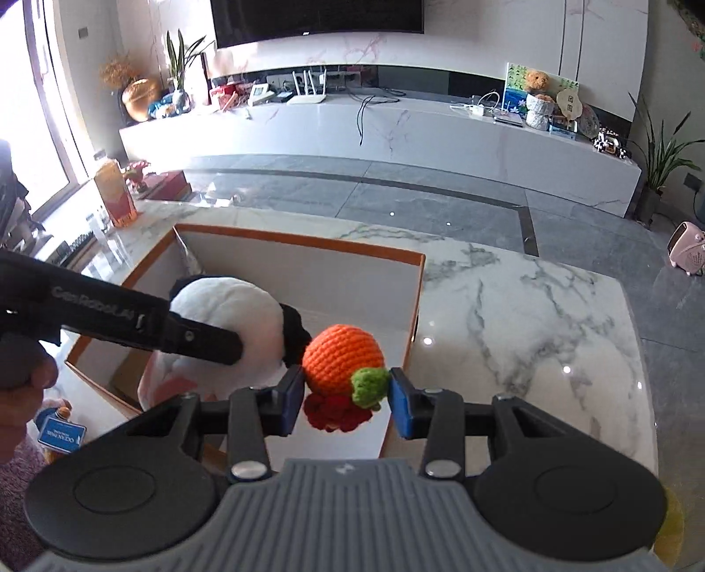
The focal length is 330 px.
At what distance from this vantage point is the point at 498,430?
0.07 metres

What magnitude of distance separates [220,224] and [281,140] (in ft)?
6.79

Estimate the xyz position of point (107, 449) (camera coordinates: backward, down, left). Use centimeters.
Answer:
(-5.2, 3.4, 5.5)

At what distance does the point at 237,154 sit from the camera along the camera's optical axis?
249.8cm

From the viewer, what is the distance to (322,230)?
591 millimetres

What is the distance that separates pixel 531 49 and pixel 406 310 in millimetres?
2538

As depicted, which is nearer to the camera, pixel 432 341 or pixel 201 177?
pixel 432 341

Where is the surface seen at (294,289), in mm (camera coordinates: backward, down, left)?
(-425, -12, 78)

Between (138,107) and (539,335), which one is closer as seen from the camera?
(539,335)

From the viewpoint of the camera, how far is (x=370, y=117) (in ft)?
6.78

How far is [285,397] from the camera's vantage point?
9.6 cm

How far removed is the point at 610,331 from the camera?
1.397 ft

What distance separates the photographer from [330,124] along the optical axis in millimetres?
2170

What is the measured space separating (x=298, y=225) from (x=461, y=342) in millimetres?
368

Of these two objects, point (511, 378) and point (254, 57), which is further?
point (254, 57)

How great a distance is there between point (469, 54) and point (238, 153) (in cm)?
203.3

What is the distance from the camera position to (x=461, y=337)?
0.43 meters

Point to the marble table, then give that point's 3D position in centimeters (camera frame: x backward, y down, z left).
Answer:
[529,317], at (-45.7, 2.9, -27.0)
